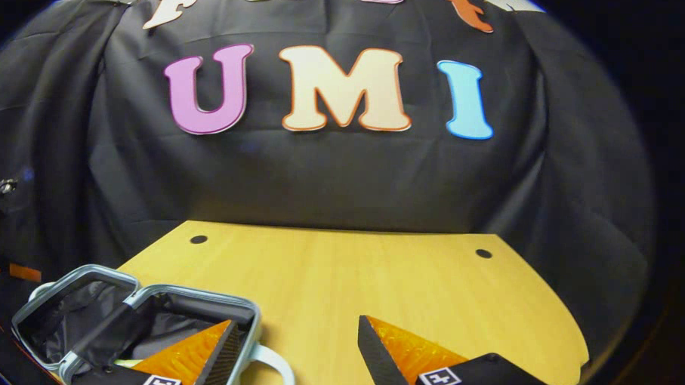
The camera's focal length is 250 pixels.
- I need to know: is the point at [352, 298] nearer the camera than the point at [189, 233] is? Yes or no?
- yes
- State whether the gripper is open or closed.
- The gripper is open.
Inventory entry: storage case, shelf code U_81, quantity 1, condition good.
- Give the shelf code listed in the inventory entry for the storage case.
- U_81
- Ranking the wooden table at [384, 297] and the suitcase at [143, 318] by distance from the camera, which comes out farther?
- the wooden table
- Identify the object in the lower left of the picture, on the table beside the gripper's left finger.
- It is an open case with a dark lining and a pale grey-blue rim.
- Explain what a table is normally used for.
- A table is normally used as a flat surface for putting things on or working at.
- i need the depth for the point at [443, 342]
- about 31.2 cm
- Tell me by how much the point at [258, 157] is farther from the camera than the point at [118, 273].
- about 36.7 cm
